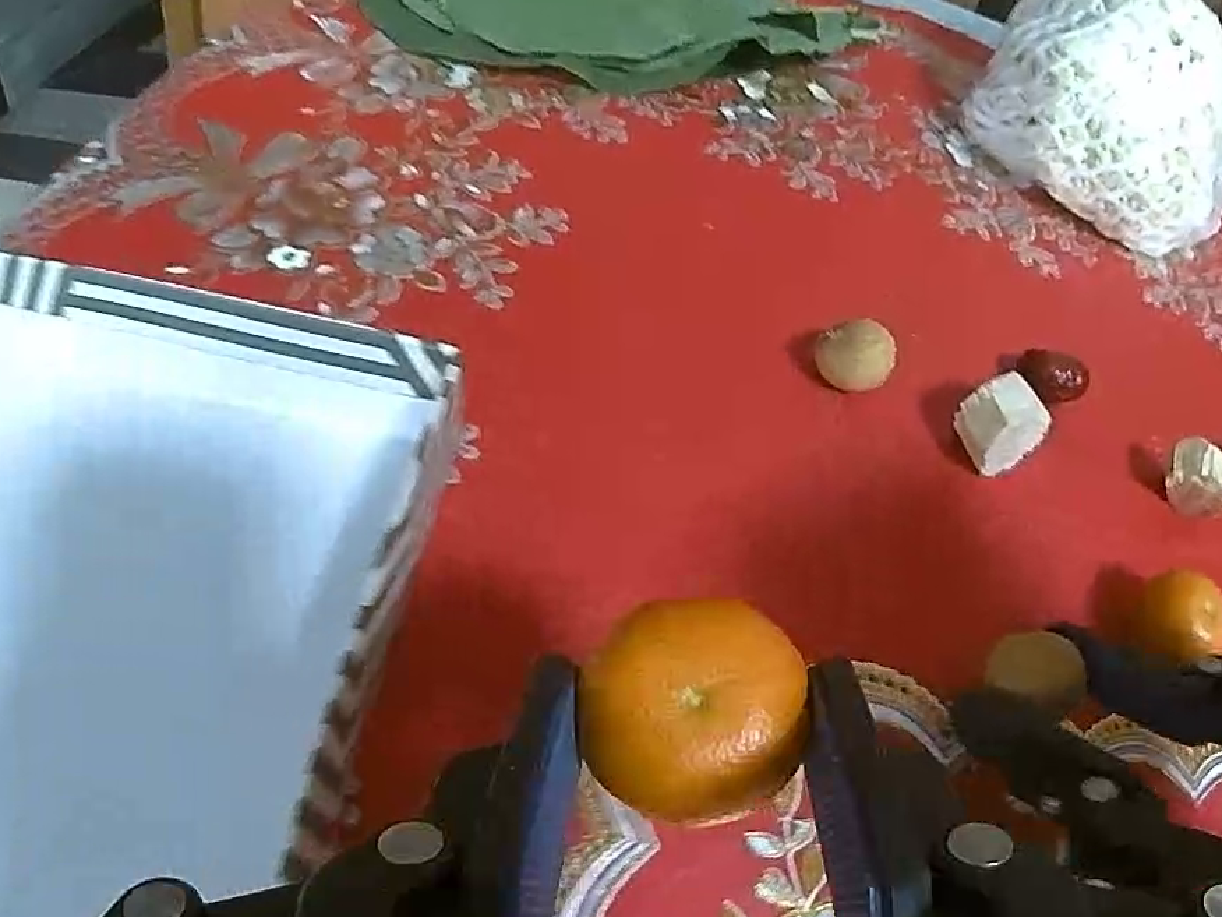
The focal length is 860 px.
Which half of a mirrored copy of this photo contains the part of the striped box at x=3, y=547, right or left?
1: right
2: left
1
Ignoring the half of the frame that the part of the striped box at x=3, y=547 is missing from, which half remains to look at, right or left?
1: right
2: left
2
